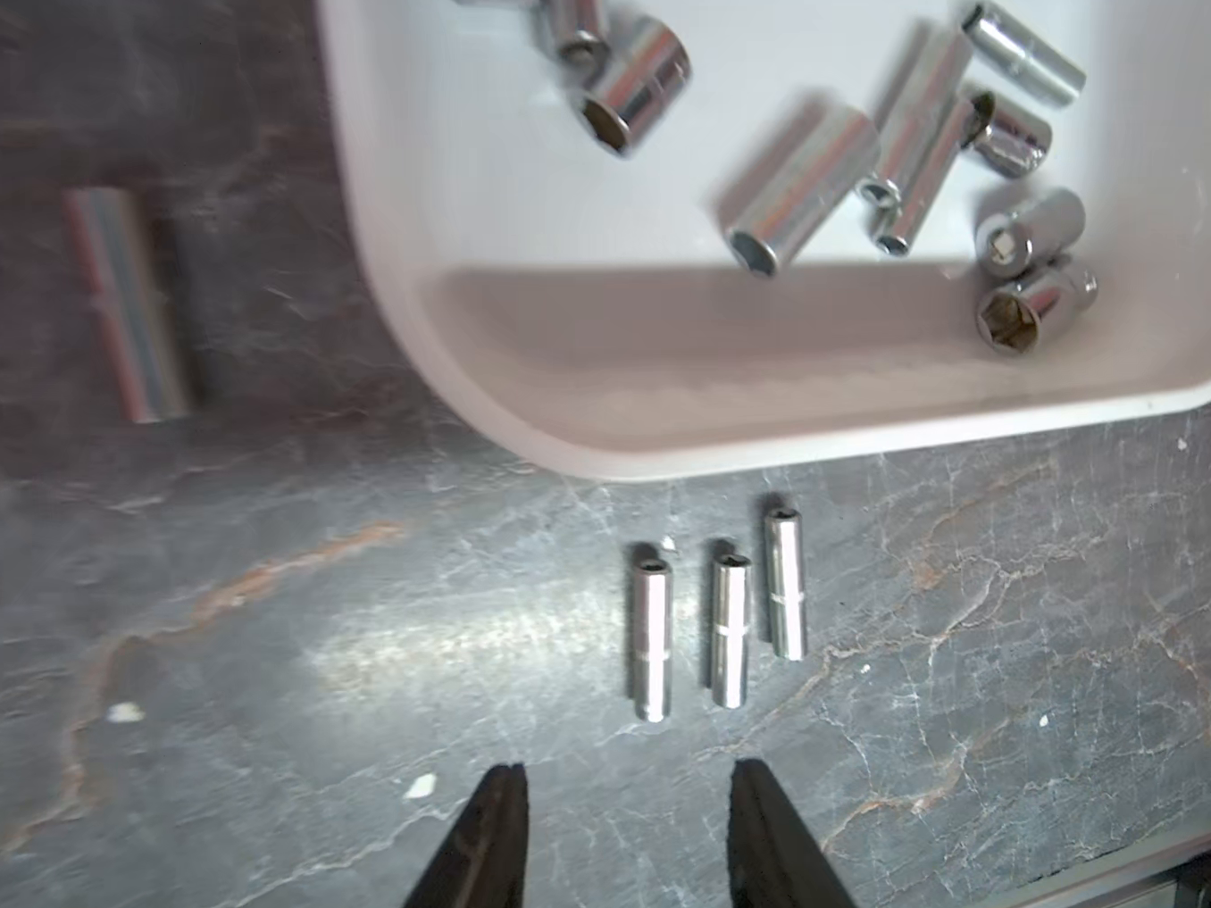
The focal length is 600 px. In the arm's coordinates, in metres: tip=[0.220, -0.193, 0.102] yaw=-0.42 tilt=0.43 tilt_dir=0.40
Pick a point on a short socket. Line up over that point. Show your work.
Short socket: at (1034, 308)
Where the gripper would land: (535, 579)
Error right in the image ≈ 0.161 m
Error up in the image ≈ 0.076 m
Image right, in the arm's axes = (cos(yaw), sin(yaw)) = (cos(-0.42), sin(-0.42)) = (0.913, -0.408)
Image up, in the arm's axes = (-sin(yaw), cos(yaw)) = (0.408, 0.913)
Move = error right × image right + error up × image up = 0.161 × (0.913, -0.408) + 0.076 × (0.408, 0.913) = (0.178, 0.004) m
Goal = tip + move = (0.220, -0.193) + (0.178, 0.004) = (0.398, -0.189) m
Distance to move = √(0.178² + 0.004²) = 0.178 m
Lined up already (within 0.02 m)? 0.178 ≥ 0.02, so no
